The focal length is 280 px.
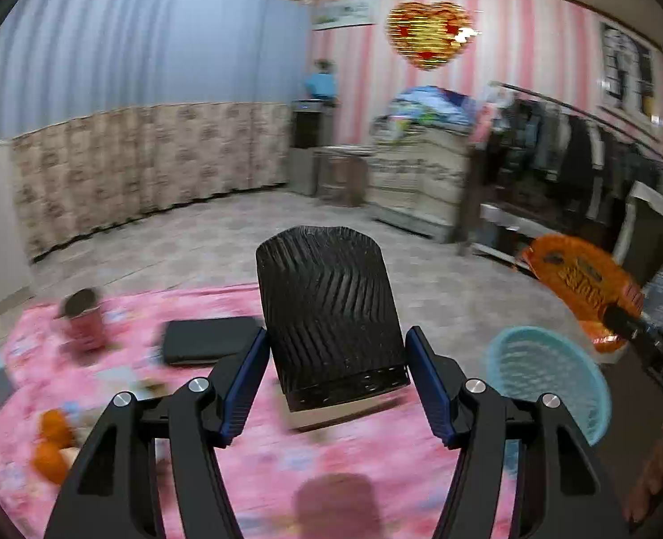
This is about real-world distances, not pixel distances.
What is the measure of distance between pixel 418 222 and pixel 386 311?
82.82 inches

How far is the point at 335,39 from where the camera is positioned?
2.241 meters

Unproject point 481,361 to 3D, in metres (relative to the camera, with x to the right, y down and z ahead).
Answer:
(0.620, 0.384, 0.976)

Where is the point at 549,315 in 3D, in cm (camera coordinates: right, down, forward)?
(133.2, 28.8, 128.7)

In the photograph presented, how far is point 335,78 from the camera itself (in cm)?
245.7

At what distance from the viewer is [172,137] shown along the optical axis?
1.875m

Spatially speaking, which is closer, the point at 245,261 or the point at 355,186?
the point at 245,261

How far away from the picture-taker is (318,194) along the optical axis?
278.3 centimetres

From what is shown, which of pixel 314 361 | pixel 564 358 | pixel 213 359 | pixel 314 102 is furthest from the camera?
pixel 314 102

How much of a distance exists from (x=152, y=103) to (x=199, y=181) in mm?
897

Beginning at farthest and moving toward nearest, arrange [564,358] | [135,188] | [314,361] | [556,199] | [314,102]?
[314,102]
[135,188]
[556,199]
[564,358]
[314,361]

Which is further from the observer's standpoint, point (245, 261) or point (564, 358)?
point (245, 261)

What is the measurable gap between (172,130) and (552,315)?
3.139 metres

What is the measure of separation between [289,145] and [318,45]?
1299 millimetres

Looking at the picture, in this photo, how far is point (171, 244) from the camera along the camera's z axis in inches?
63.33

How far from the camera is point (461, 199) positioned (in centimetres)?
190.5

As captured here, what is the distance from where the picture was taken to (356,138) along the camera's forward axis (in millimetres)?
2614

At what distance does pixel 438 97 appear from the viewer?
5.524 feet

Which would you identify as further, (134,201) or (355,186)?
(355,186)

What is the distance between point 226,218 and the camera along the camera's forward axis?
209.4cm

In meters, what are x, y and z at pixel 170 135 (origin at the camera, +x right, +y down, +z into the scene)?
(-1.375, -1.122, 1.851)

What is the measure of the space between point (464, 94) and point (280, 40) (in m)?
1.937

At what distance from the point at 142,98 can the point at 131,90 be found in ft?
0.428
